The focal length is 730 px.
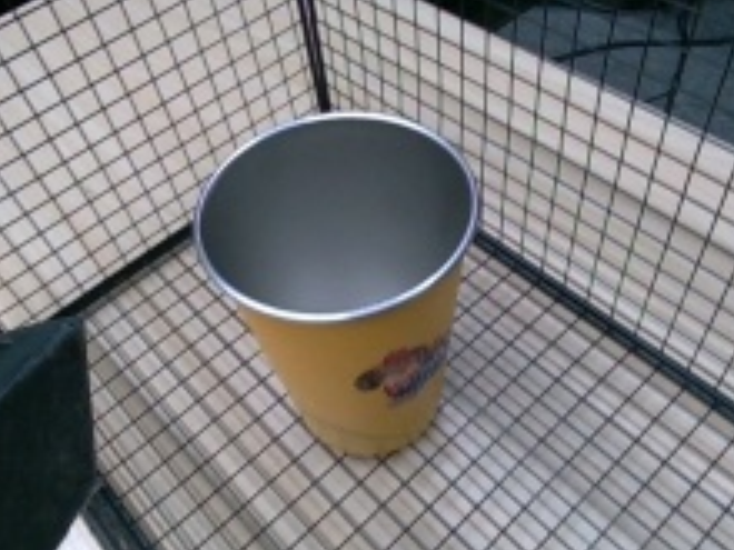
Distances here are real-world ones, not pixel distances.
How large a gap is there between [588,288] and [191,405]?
0.186 meters

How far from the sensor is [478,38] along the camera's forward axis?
462mm

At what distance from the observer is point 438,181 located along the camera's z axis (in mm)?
243

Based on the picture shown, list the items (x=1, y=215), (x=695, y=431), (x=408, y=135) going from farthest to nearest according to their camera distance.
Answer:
(x=1, y=215) > (x=695, y=431) > (x=408, y=135)

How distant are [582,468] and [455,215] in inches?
4.63

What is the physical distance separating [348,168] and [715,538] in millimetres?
188

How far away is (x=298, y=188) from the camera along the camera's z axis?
0.864 ft

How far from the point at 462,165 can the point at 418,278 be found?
75mm

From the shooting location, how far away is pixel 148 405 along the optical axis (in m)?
0.317

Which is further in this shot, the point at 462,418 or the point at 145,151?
the point at 145,151

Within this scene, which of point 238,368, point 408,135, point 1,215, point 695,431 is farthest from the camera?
point 1,215

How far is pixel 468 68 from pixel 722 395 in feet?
0.798

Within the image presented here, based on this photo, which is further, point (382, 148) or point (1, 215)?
point (1, 215)

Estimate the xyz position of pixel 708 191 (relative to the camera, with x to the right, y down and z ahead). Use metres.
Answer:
(0.170, -0.041, 0.363)

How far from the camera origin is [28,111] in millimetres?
467

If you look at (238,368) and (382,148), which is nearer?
(382,148)

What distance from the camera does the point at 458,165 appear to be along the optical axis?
0.735 feet

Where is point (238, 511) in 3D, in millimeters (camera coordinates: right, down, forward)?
(-51, 93, 283)

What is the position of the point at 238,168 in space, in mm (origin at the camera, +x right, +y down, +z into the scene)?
(-42, -35, 240)

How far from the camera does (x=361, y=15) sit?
1.609 feet

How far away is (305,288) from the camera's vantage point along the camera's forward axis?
0.292 metres

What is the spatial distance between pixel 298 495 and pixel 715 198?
24.7cm

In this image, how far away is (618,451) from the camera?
0.284m
